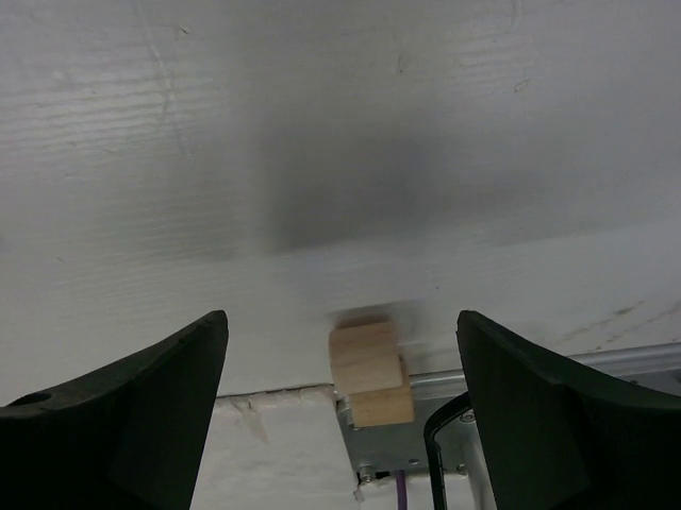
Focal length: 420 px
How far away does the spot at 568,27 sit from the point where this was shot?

About 11.6 cm.

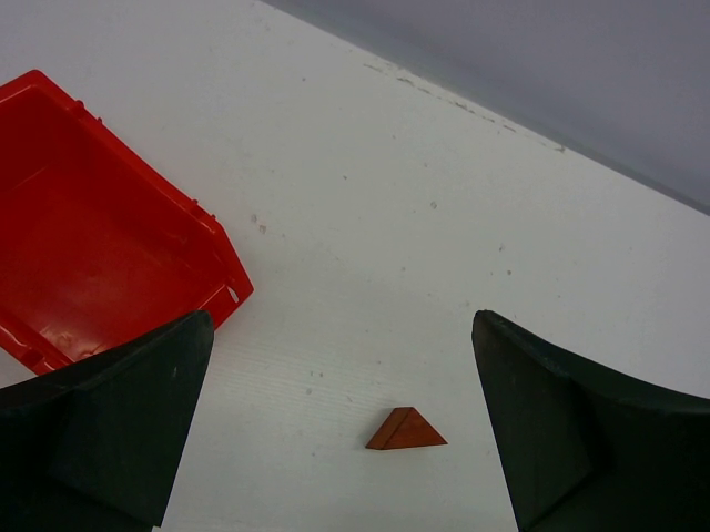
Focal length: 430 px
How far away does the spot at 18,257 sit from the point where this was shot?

About 28.5 cm.

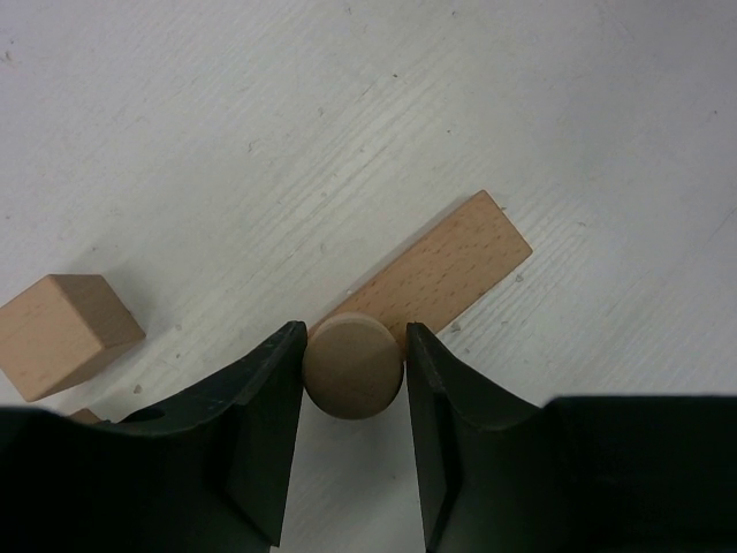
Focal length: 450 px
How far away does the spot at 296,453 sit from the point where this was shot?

About 17.4 cm.

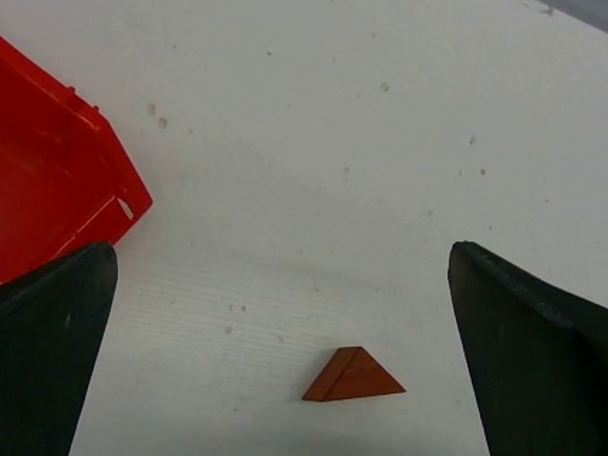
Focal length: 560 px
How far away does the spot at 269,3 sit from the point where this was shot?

About 41.3 cm.

